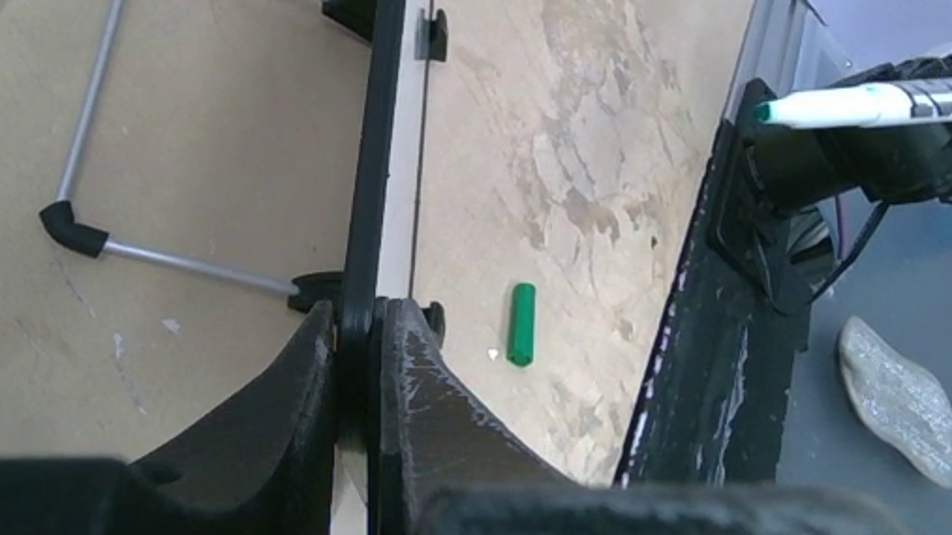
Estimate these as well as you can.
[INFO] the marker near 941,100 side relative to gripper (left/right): Right
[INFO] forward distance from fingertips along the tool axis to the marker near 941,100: 5.7 centimeters
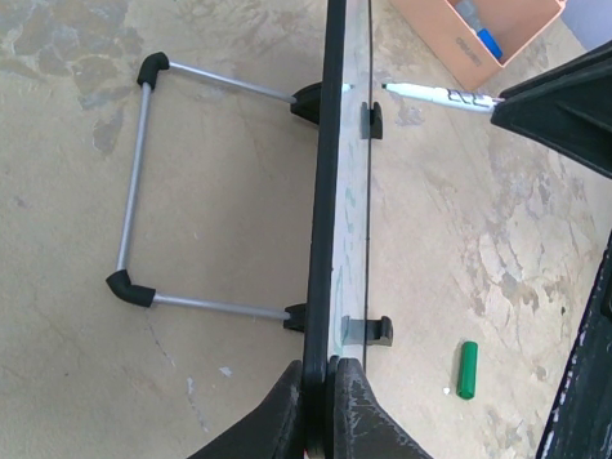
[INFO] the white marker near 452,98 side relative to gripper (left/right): Right
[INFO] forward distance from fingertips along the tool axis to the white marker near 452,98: 21.8 centimeters
